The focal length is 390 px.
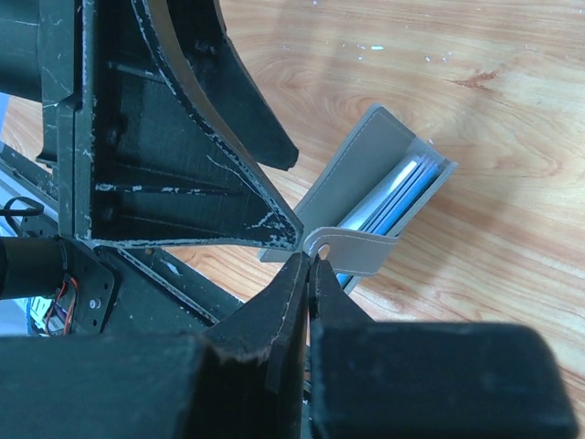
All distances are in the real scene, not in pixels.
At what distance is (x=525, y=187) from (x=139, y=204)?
0.642ft

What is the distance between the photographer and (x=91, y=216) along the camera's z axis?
13.6cm

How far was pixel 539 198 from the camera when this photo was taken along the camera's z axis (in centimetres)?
20.4

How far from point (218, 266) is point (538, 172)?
0.242m

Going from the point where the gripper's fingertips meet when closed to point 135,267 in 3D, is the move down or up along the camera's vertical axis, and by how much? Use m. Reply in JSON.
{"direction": "down", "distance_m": 0.030}

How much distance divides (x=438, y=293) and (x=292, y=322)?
17.1 cm

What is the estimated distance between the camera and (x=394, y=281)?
0.247 metres

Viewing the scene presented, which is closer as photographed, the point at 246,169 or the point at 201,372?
the point at 201,372

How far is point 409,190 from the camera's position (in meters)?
0.179

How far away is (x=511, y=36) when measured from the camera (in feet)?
0.713

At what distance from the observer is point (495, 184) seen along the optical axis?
21.7 centimetres

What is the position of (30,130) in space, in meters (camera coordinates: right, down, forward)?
(-0.335, -0.115, 0.530)

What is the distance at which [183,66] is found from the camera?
0.417ft

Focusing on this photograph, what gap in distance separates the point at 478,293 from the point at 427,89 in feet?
0.428

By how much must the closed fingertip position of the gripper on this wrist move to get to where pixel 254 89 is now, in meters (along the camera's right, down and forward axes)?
(-0.028, -0.089, 0.068)

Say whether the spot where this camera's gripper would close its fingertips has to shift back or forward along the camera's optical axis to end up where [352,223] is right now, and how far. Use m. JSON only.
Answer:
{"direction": "forward", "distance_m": 0.052}

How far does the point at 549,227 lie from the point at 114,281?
37.3 cm

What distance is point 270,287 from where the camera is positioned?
110mm

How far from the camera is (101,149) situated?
12.9cm

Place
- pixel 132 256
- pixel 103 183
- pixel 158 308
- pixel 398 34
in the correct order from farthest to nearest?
pixel 132 256
pixel 158 308
pixel 398 34
pixel 103 183

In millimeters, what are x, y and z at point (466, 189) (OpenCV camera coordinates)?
(104, -18, 226)

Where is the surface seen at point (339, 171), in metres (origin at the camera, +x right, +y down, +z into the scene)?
(0.024, -0.024, 0.194)

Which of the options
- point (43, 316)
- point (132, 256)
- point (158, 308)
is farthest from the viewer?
point (43, 316)

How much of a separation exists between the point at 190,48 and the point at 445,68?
0.498 feet

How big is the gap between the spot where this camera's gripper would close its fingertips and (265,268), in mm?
159

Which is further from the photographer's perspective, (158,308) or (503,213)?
(158,308)

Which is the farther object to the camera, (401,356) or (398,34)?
(398,34)
